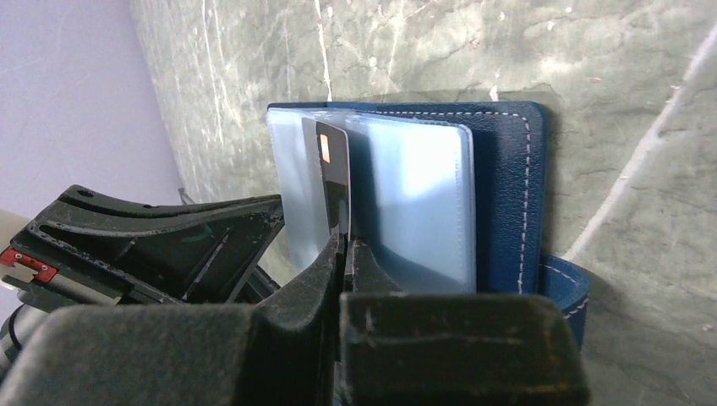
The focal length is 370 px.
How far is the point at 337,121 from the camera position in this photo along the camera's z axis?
138mm

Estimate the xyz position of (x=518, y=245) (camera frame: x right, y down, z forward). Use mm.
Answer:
(41, 12, 97)

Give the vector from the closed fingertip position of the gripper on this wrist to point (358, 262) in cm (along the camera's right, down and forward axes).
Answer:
(0.4, 0.0, -3.6)

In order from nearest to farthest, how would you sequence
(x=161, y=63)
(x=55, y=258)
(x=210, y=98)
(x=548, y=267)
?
(x=548, y=267), (x=55, y=258), (x=210, y=98), (x=161, y=63)

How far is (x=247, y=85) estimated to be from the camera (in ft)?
0.783

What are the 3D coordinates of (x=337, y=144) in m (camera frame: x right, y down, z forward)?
(-0.010, -0.021, 0.136)

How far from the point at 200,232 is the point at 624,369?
0.197 meters

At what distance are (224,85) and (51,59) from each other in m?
0.394

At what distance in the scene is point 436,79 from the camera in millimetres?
112

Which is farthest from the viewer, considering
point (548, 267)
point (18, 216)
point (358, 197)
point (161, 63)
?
point (161, 63)

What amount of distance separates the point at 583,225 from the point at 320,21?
125 mm

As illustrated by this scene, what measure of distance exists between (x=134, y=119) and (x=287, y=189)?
495 mm

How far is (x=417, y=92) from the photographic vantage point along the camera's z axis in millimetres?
120

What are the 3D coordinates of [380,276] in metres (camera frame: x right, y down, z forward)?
(0.004, 0.021, 0.101)

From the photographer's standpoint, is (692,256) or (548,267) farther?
(548,267)

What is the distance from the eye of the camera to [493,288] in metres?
0.107

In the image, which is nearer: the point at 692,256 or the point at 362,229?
the point at 692,256

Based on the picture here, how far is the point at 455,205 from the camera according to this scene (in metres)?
0.102

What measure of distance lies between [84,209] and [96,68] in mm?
455

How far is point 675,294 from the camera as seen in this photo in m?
0.077

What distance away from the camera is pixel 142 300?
0.606ft

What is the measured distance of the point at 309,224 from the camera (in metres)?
0.185

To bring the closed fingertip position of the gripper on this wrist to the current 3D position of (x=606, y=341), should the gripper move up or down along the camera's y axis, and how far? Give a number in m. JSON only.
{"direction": "down", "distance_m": 0.017}

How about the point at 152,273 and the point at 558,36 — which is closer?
the point at 558,36

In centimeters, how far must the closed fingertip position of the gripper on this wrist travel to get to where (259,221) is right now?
9.2

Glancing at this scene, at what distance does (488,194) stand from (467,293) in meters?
0.031

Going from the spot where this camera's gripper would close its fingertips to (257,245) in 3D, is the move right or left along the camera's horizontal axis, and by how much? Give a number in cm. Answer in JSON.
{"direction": "left", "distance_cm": 6.0}
